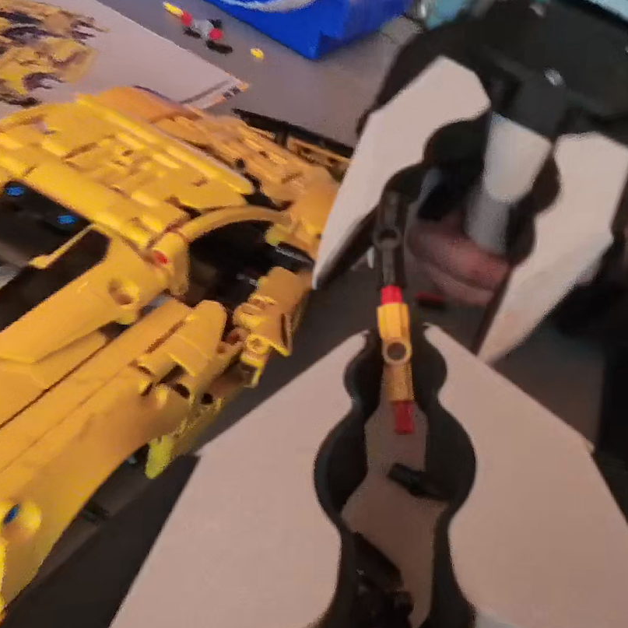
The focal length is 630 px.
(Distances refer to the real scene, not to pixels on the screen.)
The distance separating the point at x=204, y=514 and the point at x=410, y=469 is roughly 163 mm.
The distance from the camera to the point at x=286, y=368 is 269 mm.
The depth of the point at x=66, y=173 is 205 mm.
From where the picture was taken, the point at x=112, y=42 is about 454 mm away.
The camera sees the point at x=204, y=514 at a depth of 85 mm.
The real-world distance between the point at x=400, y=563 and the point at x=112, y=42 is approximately 388 mm.
